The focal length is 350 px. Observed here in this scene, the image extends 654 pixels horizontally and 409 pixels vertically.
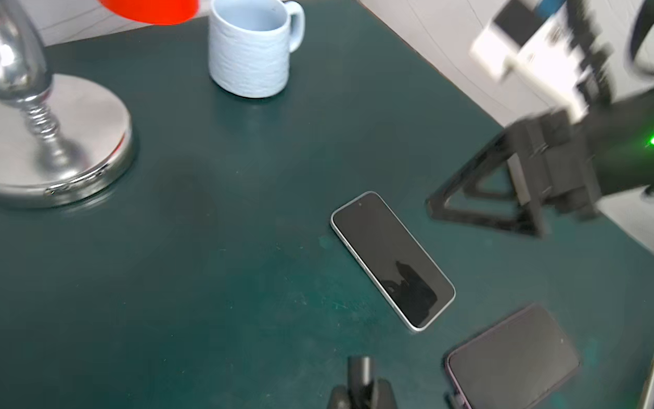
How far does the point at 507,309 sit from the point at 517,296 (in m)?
0.025

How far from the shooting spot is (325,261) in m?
0.363

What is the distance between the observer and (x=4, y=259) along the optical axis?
30.5 centimetres

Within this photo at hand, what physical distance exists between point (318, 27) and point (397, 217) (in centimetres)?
35.4

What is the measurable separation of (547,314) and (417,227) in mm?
171

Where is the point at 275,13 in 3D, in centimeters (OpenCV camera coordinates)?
(-6.3, -22.6, 45.4)

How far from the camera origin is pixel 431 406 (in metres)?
0.306

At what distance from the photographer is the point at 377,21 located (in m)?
0.648

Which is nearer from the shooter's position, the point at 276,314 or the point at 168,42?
the point at 276,314

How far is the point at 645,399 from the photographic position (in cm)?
34.8

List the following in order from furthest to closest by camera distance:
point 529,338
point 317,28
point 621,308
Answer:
point 317,28 → point 621,308 → point 529,338

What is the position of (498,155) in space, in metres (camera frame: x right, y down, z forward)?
(0.106, -0.028, 0.207)

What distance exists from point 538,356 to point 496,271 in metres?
0.093

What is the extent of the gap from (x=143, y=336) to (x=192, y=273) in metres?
0.060

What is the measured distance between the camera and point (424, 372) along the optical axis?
321 millimetres

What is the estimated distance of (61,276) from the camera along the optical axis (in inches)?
12.05

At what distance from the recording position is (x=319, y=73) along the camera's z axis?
52.6 centimetres

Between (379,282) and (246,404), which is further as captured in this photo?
(379,282)

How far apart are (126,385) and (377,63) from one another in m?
0.514

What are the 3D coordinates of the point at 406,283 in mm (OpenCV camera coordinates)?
(85, 78, 363)

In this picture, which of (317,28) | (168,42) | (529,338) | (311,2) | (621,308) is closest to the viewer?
(529,338)

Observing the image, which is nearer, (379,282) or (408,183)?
(379,282)

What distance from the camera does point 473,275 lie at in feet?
1.282
